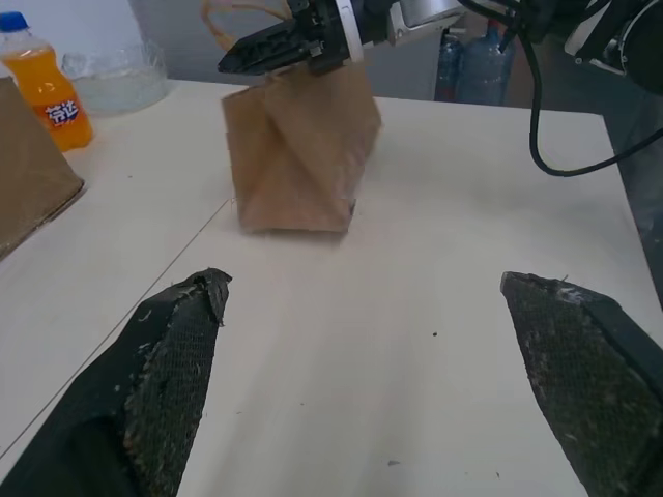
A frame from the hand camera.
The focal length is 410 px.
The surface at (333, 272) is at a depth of fourteen inches.
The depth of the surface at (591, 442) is three inches.
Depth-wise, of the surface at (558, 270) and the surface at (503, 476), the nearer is the surface at (503, 476).
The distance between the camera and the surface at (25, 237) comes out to sixteen inches.
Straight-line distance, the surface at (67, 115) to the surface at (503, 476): twenty-four inches.
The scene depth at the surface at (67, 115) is twenty inches.
